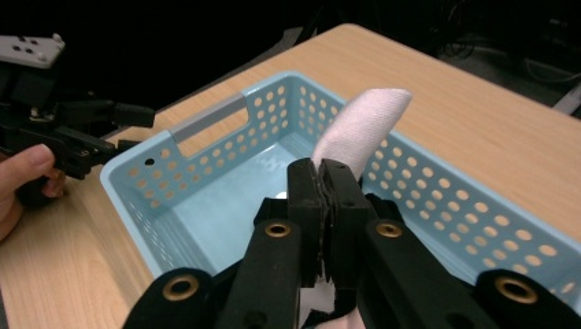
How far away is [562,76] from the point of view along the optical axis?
1.436 metres

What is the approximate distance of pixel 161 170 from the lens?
0.894ft

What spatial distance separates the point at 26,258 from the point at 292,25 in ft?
5.089

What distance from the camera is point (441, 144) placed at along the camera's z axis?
14.02 inches

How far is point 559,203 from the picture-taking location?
11.75 inches

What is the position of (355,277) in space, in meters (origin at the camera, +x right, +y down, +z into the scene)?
(0.017, 0.030, 0.079)

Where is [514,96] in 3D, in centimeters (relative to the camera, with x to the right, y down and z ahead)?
(31.2, -9.4, 41.0)

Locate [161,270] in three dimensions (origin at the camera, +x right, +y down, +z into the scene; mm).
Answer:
(-79, 66, 183)

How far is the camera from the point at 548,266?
0.657ft

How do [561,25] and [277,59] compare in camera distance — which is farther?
[561,25]

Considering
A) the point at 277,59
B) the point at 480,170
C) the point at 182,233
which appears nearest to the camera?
the point at 182,233

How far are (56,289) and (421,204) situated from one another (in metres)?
0.331

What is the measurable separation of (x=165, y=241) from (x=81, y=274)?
0.077 meters

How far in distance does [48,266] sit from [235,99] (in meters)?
0.233

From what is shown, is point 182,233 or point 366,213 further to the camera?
point 182,233

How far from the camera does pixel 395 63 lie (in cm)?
47.0

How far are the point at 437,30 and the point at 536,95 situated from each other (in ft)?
1.826

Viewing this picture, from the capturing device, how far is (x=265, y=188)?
0.319 metres

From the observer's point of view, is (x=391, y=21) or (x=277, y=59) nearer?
(x=277, y=59)

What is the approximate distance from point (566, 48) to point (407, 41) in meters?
0.871

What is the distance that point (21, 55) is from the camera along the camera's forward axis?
0.227 m

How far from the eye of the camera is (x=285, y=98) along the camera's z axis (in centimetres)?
33.0

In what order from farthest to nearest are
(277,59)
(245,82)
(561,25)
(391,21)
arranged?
1. (561,25)
2. (391,21)
3. (277,59)
4. (245,82)
